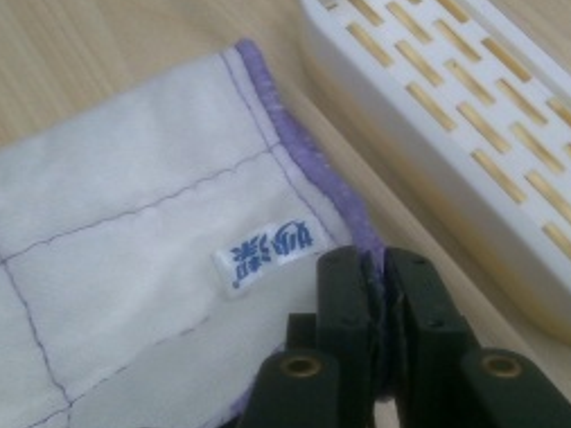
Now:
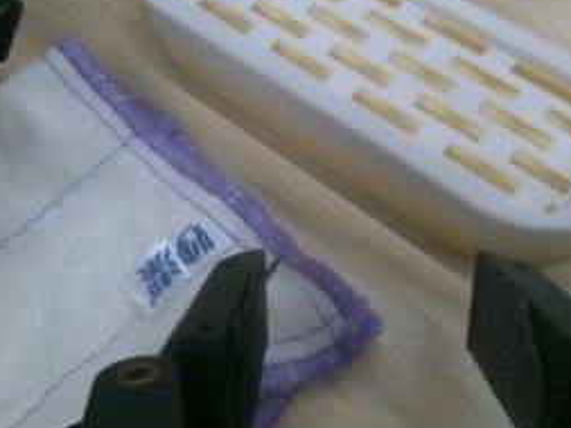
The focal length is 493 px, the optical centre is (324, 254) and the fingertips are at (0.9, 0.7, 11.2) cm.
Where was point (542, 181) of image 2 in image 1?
out of view
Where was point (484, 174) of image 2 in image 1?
out of view
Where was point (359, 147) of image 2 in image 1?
[471, 203]
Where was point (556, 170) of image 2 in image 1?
out of view
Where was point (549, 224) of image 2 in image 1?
out of view
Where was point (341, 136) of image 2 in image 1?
[456, 188]
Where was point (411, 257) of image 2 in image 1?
[486, 313]
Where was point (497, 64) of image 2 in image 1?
out of view
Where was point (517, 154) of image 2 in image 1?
out of view
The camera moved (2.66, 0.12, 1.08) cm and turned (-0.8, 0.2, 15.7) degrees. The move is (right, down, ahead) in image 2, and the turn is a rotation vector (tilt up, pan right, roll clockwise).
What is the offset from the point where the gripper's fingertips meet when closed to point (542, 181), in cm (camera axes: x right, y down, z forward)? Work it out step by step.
Same point in image 1: out of view, so can't triangulate
Estimated depth ≈ 13.2 cm
Right of the camera = (x - centre x) · depth / focal length = (542 - 324) · 13.2 / 493 = 5.8 cm
Down from the camera = (y - centre y) · depth / focal length = (181 - 254) · 13.2 / 493 = -2.0 cm
Offset = (right, down, depth) - fingertips = (5.8, -2.0, 13.2) - (0.9, 0.7, 11.2) = (4.9, -2.7, 2.0) cm
Is that point where the fingertips would close? no
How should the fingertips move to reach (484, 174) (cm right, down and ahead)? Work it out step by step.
Same point in image 1: out of view, so can't triangulate
Estimated depth ≈ 13.3 cm
Right of the camera = (x - centre x) · depth / focal length = (484 - 324) · 13.3 / 493 = 4.3 cm
Down from the camera = (y - centre y) · depth / focal length = (174 - 254) · 13.3 / 493 = -2.2 cm
Offset = (right, down, depth) - fingertips = (4.3, -2.2, 13.3) - (0.9, 0.7, 11.2) = (3.4, -2.9, 2.1) cm
Is that point where the fingertips would close? no
